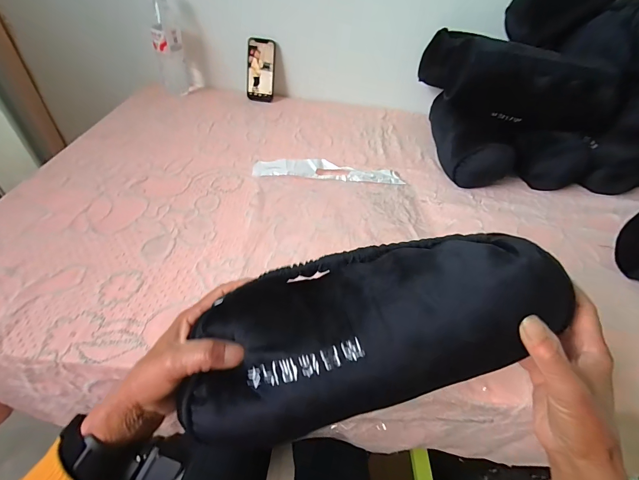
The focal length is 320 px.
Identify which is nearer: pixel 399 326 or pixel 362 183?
pixel 399 326

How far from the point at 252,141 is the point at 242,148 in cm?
3.5

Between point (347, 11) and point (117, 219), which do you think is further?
point (347, 11)

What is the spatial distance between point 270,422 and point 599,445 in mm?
225

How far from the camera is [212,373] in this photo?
24.6 cm

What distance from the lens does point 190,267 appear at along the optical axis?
1.496ft

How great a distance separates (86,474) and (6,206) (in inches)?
18.37

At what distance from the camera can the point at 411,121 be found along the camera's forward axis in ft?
2.866

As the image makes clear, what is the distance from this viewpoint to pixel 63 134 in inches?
39.64

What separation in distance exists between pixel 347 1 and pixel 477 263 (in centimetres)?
94.3

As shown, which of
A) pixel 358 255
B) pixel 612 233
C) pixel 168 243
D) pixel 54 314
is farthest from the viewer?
pixel 612 233

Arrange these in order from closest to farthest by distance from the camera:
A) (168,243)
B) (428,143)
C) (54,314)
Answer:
(54,314) → (168,243) → (428,143)

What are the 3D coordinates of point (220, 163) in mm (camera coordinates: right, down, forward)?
(-200, -154, 643)

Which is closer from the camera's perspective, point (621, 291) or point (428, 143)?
point (621, 291)

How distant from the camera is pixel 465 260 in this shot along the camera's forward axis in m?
0.240

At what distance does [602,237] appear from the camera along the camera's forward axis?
22.28 inches

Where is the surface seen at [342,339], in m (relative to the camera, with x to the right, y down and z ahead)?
(0.016, 0.070, 0.223)

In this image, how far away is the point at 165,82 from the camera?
2.746 feet

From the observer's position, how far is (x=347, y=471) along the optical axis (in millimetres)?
458

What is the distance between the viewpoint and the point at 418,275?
9.22 inches

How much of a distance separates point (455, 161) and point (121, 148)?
67.6cm

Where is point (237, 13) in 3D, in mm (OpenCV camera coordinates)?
(-211, -586, 822)

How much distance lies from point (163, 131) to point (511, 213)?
2.483ft
